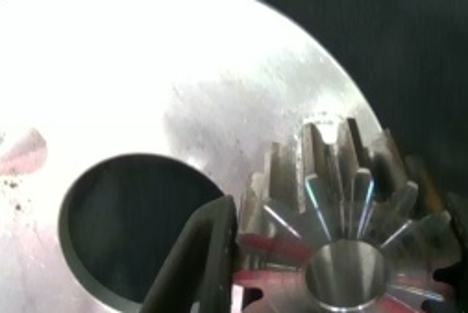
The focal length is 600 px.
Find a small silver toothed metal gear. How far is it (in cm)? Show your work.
Location: (341, 258)
Endpoints: (241, 229), (458, 253)
Size in pixels = √((458 - 241)² + (253 - 229)²) = 218 px
True size ≈ 3.9 cm
Depth = focal length · true size / size in pixels = 600 · 3.9 / 218 = 10.7 cm
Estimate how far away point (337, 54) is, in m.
0.148
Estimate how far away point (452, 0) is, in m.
0.142
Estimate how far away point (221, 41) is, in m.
0.138
